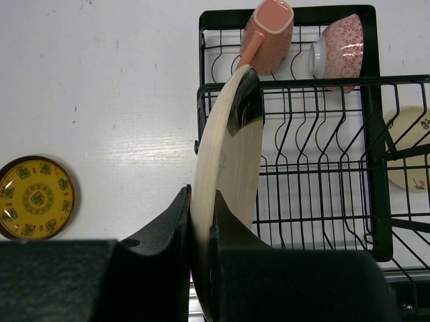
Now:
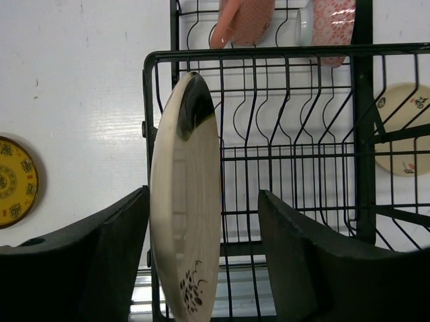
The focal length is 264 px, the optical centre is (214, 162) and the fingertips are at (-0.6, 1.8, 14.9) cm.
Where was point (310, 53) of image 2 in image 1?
[334, 83]
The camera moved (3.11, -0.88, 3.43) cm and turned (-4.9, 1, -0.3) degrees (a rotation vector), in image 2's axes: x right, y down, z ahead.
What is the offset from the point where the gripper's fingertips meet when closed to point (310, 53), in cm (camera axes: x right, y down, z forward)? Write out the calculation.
Same point in image 1: (334, 83)
Lens distortion: small
Corrected for the turn = (334, 83) rotated by (4.9, -1, 0.3) degrees = (332, 59)
Disparity in x = 332 - 310 = 22 px
Pixels from centre = 332 - 214 = 118 px
Depth = (focal length * move right - pixels from centre * move ahead) / disparity = (264 * 3.11 - 118 * 3.43) / 22 = (821.04 - 404.74) / 22 = 416.3 / 22 = 18.9 cm
Right of the camera ≈ 7.0 cm
Down from the camera ≈ -7.9 cm
Offset = (right, down, depth) - fingertips = (7.0, -7.9, 18.9) - (-0.6, 1.8, 14.9) = (7.6, -9.7, 4.0) cm
Between the fingers? no
